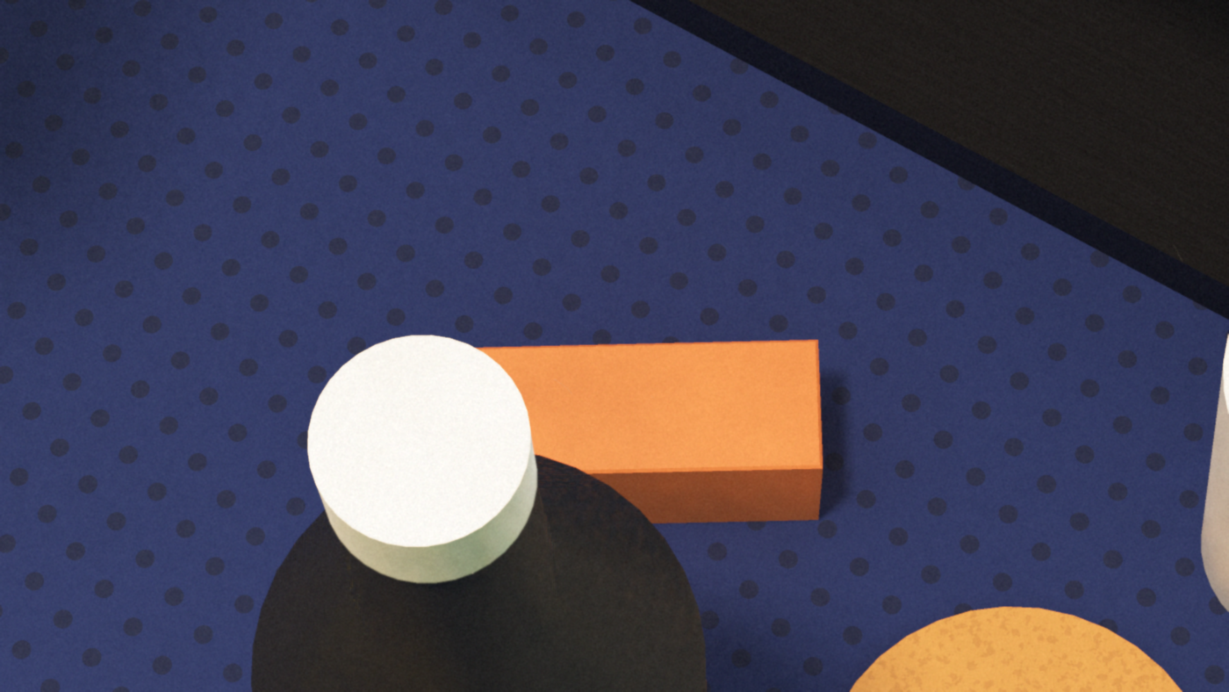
From where the picture was taken, the spot at column 1196, row 21 is about 0.78 m away.
The camera is separated from the spot at column 254, row 394 by 0.77 m.
In terms of distance to the camera, between the block @ column 681, row 423 and the spot at column 396, row 519 the larger belongs to the block @ column 681, row 423.
In this image, the depth of the spot at column 910, row 47 is roughly 0.78 m.
